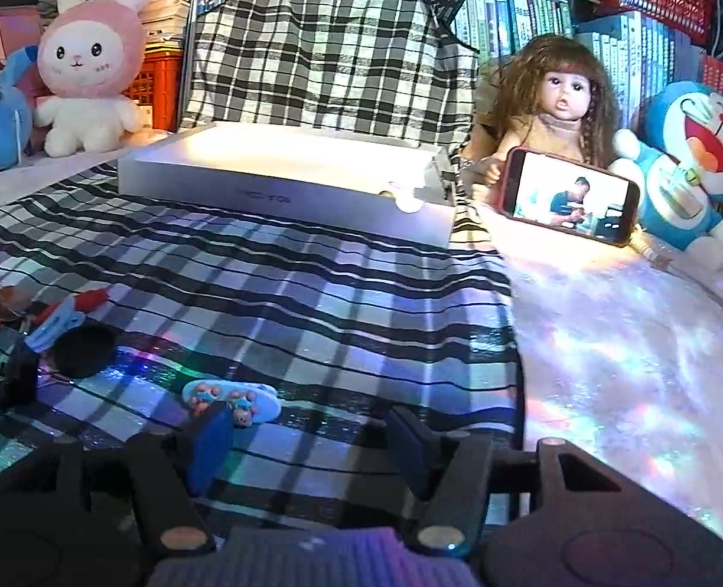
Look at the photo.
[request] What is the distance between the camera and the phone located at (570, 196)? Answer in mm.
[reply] 436 millimeters
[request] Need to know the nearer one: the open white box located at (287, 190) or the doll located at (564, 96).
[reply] the open white box
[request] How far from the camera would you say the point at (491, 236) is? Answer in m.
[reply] 0.391 meters
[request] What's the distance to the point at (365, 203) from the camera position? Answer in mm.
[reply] 334 millimeters
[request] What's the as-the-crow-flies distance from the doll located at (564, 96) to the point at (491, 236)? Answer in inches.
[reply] 8.6 inches
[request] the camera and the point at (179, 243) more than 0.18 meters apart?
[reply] yes
